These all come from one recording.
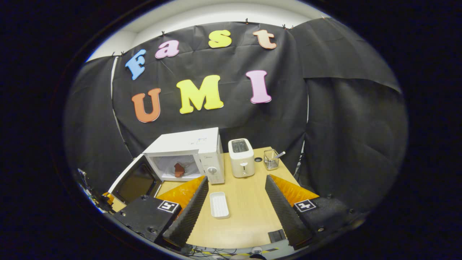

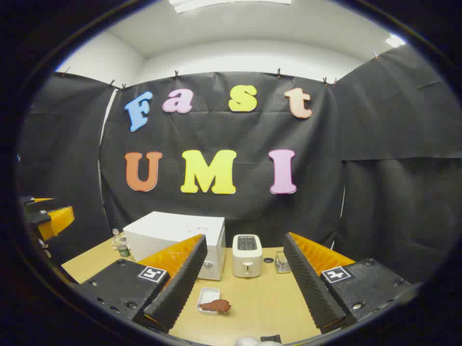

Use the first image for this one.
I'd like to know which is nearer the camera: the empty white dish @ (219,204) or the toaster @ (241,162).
the empty white dish
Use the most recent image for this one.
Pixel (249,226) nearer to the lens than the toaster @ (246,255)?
no
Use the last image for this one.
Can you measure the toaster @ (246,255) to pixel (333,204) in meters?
roughly 0.722 m
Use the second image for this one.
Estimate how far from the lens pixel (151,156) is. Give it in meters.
roughly 0.947 m
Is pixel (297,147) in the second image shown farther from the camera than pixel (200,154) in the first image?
yes
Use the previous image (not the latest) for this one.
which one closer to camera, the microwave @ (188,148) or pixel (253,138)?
the microwave @ (188,148)
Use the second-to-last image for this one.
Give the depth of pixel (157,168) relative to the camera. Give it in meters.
roughly 0.514 m
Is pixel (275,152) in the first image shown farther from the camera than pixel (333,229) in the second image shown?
no
